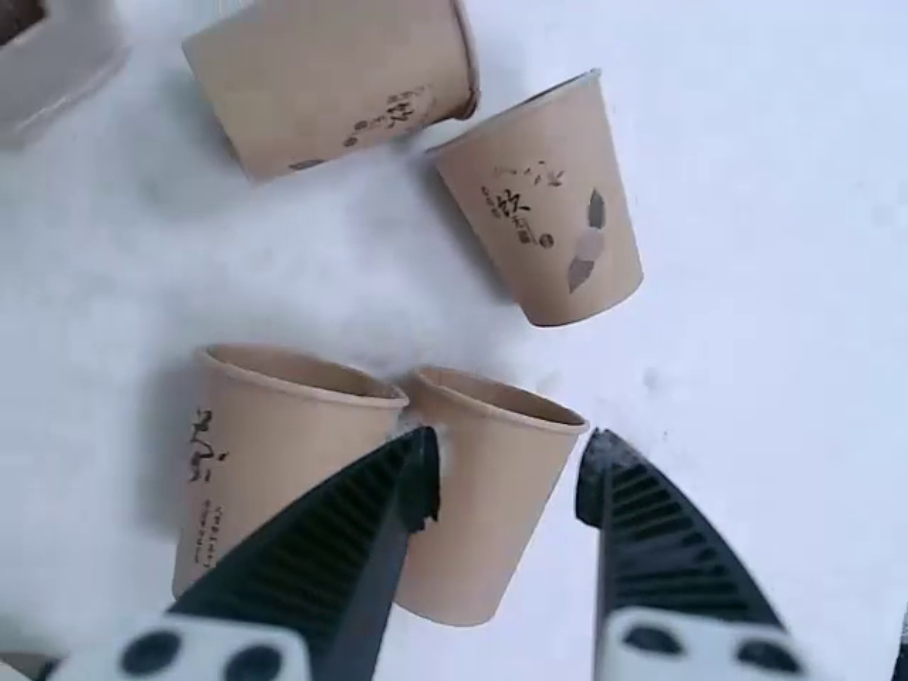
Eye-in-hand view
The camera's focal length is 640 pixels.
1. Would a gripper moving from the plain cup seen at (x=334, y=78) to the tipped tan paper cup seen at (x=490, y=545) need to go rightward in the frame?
yes
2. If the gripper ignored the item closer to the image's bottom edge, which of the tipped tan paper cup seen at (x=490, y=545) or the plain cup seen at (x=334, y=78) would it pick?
the plain cup
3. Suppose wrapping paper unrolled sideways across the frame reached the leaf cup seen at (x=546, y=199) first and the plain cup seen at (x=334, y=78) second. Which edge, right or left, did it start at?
right
